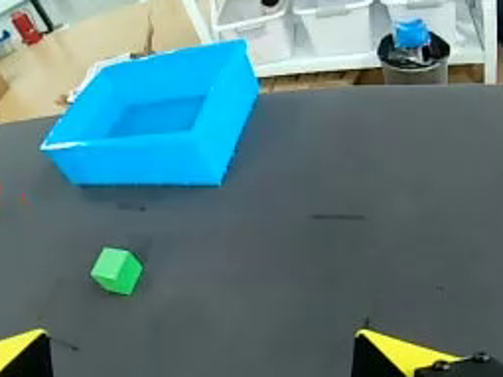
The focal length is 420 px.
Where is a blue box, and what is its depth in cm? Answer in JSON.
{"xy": [158, 119], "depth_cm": 54.1}
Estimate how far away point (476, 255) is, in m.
0.26
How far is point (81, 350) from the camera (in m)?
0.34
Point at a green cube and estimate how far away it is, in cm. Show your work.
Location: (117, 267)
Edge pixels: (95, 259), (139, 282)
Size in pixels = √((139 − 95)² + (282 − 259)²) = 50 px
Actual size ≈ 4.5 cm
Distance = focal length × actual size / size in pixels = 420 × 4.5 / 50 = 37.8 cm
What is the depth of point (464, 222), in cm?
28.5
